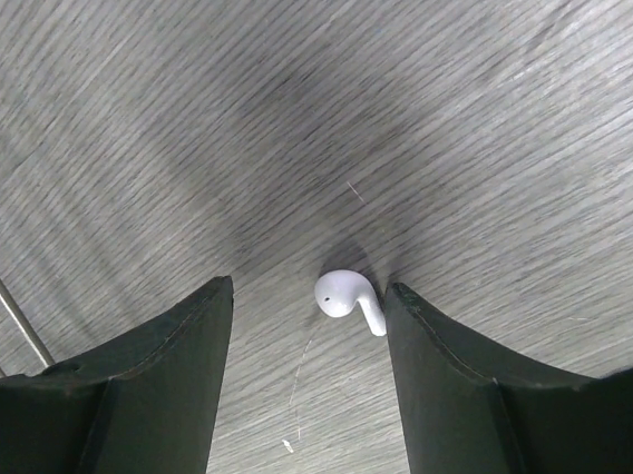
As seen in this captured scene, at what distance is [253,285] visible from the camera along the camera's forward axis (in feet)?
0.520

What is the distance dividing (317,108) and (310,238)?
43mm

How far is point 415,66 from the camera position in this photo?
11.8cm

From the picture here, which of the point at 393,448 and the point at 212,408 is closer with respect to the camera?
the point at 212,408

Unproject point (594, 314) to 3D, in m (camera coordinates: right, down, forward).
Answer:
(0.091, 0.025, 0.142)

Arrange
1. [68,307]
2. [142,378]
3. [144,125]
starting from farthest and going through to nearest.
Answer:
1. [68,307]
2. [144,125]
3. [142,378]

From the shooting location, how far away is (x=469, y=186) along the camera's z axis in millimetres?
130

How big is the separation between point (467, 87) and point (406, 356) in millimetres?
74

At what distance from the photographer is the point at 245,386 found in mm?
183

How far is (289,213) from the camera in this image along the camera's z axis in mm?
143

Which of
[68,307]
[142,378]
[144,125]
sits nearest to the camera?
[142,378]

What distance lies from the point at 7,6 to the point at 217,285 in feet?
0.340

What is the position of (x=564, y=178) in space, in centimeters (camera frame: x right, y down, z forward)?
(7.1, -1.7, 12.4)

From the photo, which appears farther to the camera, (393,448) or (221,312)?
(393,448)

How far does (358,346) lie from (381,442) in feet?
0.171

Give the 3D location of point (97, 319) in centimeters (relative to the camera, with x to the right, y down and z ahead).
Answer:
(-9.1, 3.4, 17.9)

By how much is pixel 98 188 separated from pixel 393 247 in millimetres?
103

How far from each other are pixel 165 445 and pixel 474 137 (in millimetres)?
109

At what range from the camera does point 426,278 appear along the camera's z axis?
146mm

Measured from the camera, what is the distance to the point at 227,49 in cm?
12.4

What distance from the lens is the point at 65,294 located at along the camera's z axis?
0.176m

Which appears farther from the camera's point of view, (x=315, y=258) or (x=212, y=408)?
(x=315, y=258)

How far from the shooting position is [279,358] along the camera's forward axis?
172 millimetres
